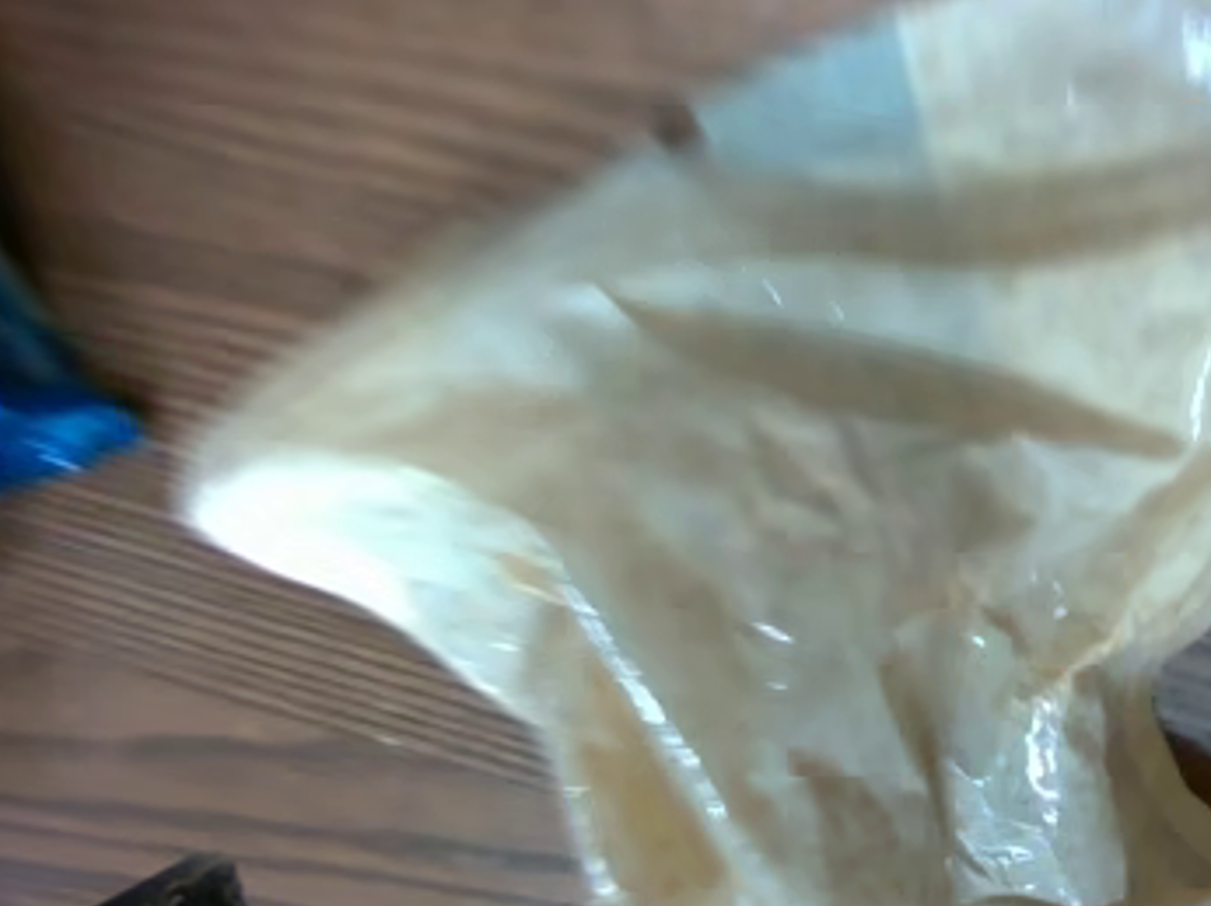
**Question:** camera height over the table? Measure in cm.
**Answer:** 17.4

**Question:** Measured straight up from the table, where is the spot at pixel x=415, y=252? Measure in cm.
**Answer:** 0.0

